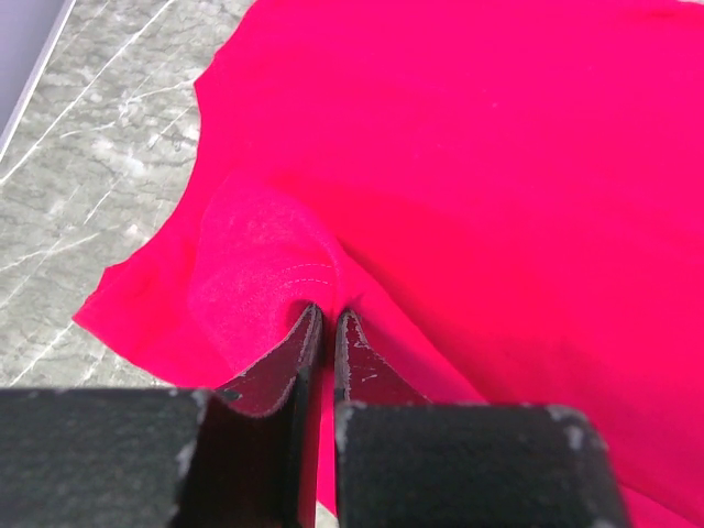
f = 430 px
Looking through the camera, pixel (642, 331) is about 22.3 centimeters away.
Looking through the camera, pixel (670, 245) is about 22.5 centimeters away.
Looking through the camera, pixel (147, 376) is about 27.8 centimeters away.
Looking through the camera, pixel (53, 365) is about 29.3 centimeters away.
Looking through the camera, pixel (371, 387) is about 8.2 centimeters away.
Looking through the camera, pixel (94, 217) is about 30.0 centimeters away.
